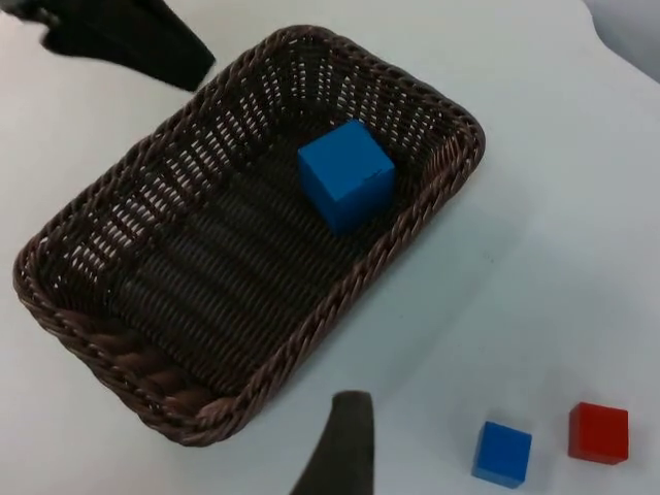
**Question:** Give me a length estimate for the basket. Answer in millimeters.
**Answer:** around 295 mm

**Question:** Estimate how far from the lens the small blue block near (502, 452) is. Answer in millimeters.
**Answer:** About 380 mm from the camera.

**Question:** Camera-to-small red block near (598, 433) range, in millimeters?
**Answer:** Approximately 385 mm.

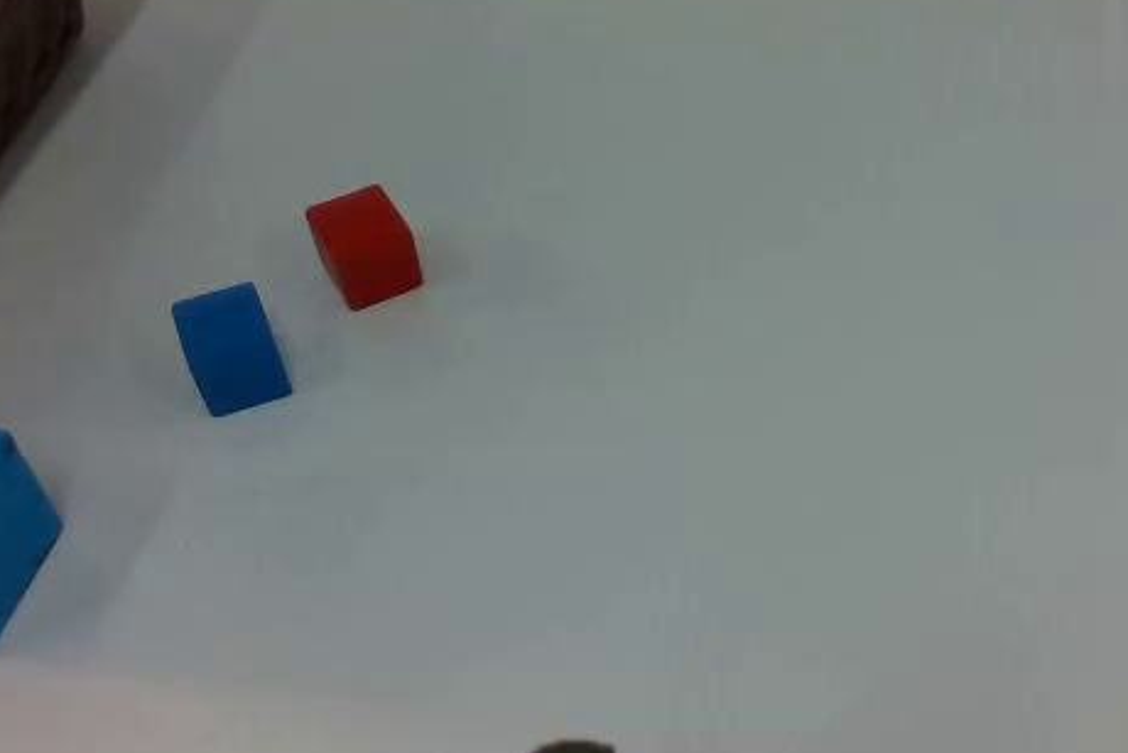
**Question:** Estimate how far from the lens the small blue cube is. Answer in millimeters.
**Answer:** About 495 mm from the camera.

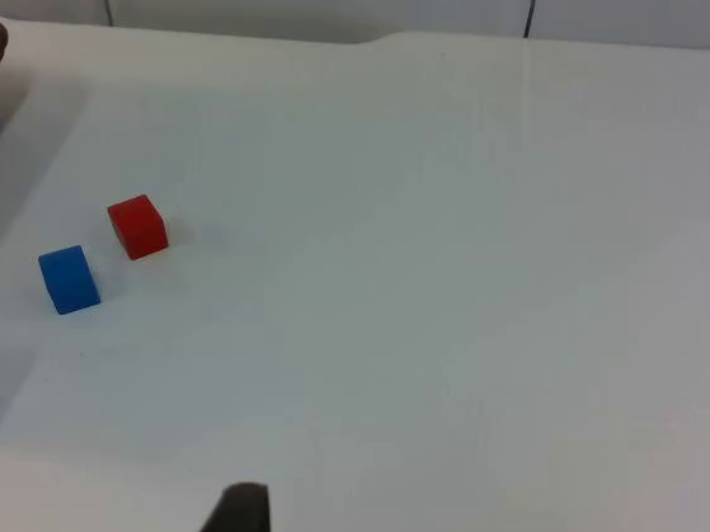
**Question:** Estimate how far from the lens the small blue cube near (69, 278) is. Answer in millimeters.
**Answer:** About 495 mm from the camera.

